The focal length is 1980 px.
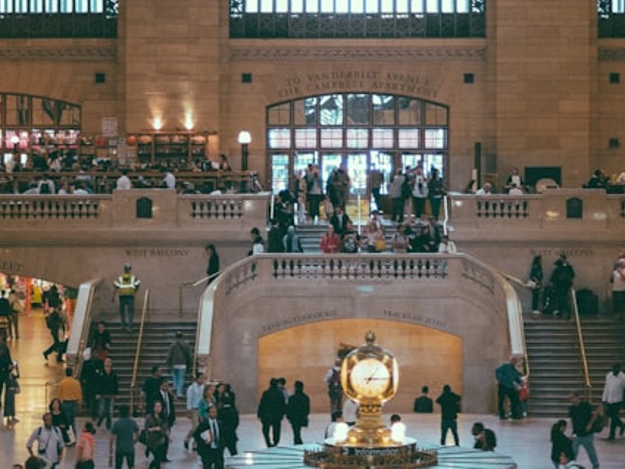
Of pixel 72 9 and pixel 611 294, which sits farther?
pixel 72 9

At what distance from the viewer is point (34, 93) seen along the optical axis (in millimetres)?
51834

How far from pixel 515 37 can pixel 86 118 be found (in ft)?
37.0

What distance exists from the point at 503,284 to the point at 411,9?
15386mm

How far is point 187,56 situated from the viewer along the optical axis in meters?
50.4

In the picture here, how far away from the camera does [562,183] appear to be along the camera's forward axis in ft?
166

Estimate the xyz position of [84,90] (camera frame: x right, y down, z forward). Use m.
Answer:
(-5.93, -3.75, 51.68)

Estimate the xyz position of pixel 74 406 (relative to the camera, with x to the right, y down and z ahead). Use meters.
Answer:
(-3.79, 2.74, 31.79)

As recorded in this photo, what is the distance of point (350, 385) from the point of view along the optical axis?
67.5 ft

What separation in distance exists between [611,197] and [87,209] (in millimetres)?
11257

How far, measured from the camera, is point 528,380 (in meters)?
36.5

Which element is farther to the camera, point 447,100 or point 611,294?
point 447,100

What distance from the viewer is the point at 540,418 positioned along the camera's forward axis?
35.4 metres

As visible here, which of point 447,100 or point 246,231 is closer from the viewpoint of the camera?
point 246,231

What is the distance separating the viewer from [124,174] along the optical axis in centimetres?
4697

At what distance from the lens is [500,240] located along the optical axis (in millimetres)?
41869

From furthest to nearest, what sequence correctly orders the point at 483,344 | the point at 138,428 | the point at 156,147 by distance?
the point at 156,147
the point at 483,344
the point at 138,428

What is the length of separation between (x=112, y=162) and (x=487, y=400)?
14098 mm

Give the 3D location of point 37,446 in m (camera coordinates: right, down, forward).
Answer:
(-3.71, 2.86, 26.97)

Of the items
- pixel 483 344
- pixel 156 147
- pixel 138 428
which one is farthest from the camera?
pixel 156 147

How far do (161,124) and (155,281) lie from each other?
892cm

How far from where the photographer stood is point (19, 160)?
5120 centimetres

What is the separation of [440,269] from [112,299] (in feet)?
26.3
